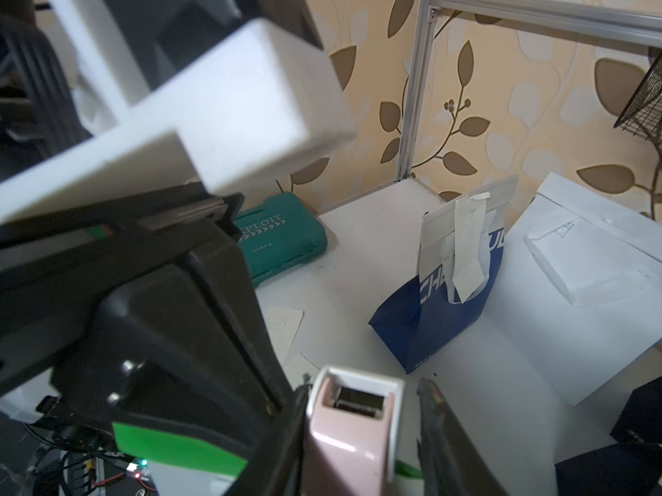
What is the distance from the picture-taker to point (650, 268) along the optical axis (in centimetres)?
31.3

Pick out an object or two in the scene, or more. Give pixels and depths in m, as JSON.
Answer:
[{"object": "blue bag", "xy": [429, 317], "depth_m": 0.383}]

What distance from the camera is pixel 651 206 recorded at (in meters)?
0.408

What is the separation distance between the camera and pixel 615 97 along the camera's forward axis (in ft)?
1.309

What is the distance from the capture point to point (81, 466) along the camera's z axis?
376 millimetres

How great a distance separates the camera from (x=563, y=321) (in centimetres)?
39.0

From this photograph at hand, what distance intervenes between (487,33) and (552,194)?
1.160 ft

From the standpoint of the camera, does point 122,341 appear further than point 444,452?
Yes

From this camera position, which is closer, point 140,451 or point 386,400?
point 386,400

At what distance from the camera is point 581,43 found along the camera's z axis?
0.413 metres

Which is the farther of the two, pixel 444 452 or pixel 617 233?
pixel 617 233

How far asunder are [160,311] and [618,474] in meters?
0.423

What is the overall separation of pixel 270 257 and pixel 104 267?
476 millimetres

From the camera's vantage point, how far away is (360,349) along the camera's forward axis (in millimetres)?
483

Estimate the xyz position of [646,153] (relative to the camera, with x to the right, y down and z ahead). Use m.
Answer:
(0.509, -0.142, 0.392)

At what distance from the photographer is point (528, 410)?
1.299 feet

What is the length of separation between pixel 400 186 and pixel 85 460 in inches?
31.32

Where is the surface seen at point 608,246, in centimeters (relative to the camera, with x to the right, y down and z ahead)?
(39.3, -0.1, 35.3)
